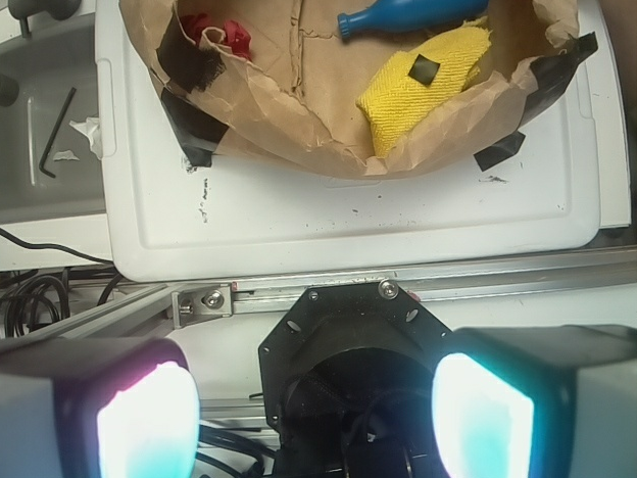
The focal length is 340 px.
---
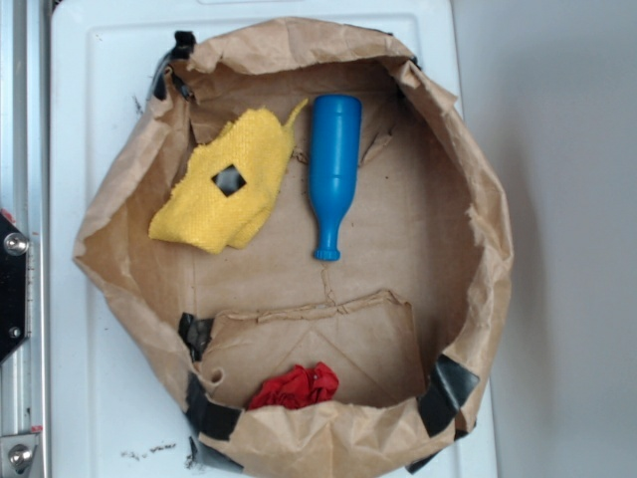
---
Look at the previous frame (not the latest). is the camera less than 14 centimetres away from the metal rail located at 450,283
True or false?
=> False.
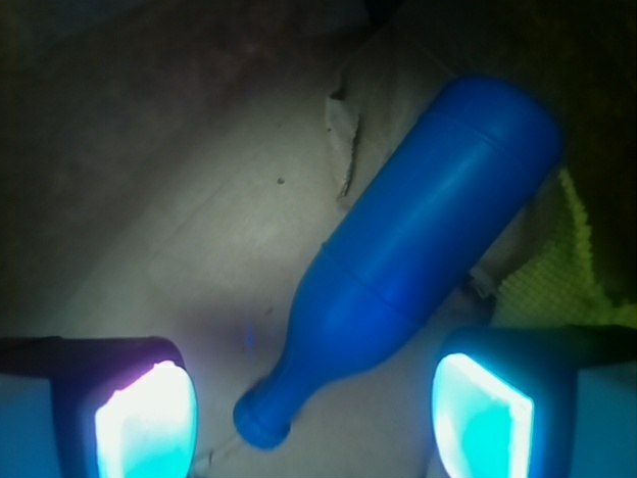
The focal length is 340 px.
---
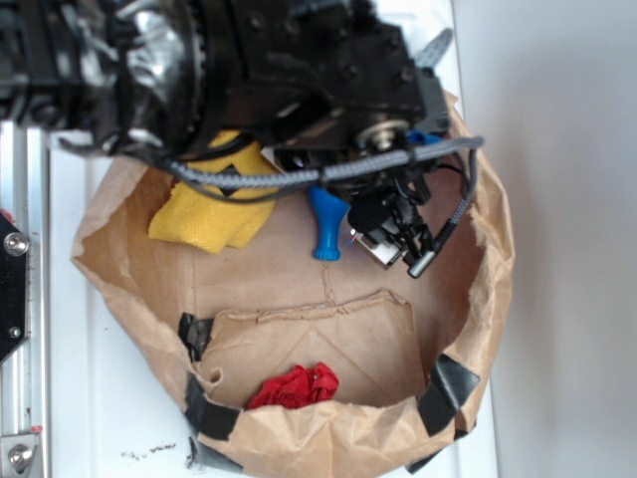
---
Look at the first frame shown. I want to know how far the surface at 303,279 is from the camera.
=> Somewhere near 27.8 centimetres.
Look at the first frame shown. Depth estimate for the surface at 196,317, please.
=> 27.9 centimetres, roughly.
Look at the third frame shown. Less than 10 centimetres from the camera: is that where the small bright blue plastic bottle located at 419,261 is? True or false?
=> True.
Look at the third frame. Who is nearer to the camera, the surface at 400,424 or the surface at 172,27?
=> The surface at 172,27 is closer to the camera.
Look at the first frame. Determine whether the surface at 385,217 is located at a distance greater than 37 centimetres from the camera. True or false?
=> False.
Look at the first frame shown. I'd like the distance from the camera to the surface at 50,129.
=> I'd say 29.6 centimetres.
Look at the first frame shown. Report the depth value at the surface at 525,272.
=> Roughly 27.6 centimetres from the viewpoint.
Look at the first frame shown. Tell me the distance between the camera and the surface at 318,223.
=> Somewhere near 27.3 centimetres.
